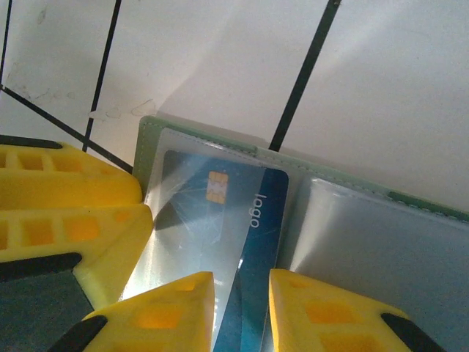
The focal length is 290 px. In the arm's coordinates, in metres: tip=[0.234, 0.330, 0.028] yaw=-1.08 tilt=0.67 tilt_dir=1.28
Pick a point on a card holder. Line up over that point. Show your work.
Card holder: pixel (385, 245)
Spot straight below the gripper: (251, 278)
Gap right in the image ≈ 0.041 m
Gap up in the image ≈ 0.015 m
Image right, in the arm's axes = (cos(yaw), sin(yaw)) = (cos(-1.08), sin(-1.08)) = (0.471, -0.882)
Image up, in the arm's axes = (-sin(yaw), cos(yaw)) = (0.882, 0.471)
Move = gap right · image right + gap up · image up = 0.041 · (0.471, -0.882) + 0.015 · (0.882, 0.471) = (0.033, -0.029) m
Target = tip + move = (0.234, 0.330) + (0.033, -0.029) = (0.267, 0.301) m
Distance to move = √(0.033² + (-0.029)²) = 0.044 m
Already lined up (within 0.02 m)? 0.044 ≥ 0.02, so no
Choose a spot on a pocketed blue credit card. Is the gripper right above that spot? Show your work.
Pocketed blue credit card: pixel (227, 204)
Spot straight below the gripper: (251, 278)
Gap right in the image ≈ -0.009 m
Gap up in the image ≈ 0.025 m
Image right, in the arm's axes = (cos(yaw), sin(yaw)) = (cos(-1.08), sin(-1.08)) = (0.471, -0.882)
Image up, in the arm's axes = (-sin(yaw), cos(yaw)) = (0.882, 0.471)
Move = gap right · image right + gap up · image up = -0.009 · (0.471, -0.882) + 0.025 · (0.882, 0.471) = (0.018, 0.020) m
Target = tip + move = (0.234, 0.330) + (0.018, 0.020) = (0.252, 0.350) m
Distance to move = √(0.018² + 0.020²) = 0.027 m
Lined up (within 0.02 m)? 0.027 ≥ 0.02, so no
